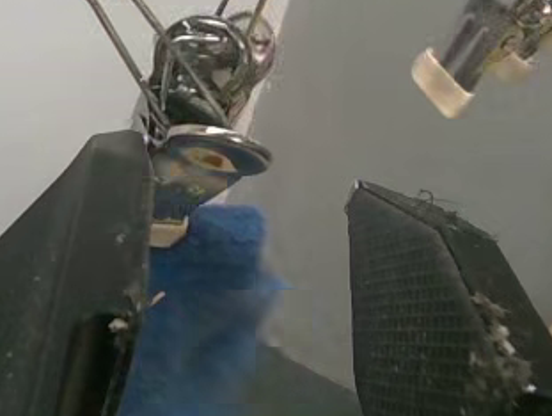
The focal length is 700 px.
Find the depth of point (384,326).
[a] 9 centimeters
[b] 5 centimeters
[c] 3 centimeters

a

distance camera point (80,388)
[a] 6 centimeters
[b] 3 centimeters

a

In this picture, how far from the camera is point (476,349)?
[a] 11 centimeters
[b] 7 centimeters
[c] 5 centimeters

b

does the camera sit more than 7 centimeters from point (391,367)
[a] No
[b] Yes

b

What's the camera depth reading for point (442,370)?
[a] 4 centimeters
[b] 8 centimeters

b

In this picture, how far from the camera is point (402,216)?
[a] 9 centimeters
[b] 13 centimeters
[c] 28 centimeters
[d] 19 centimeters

a

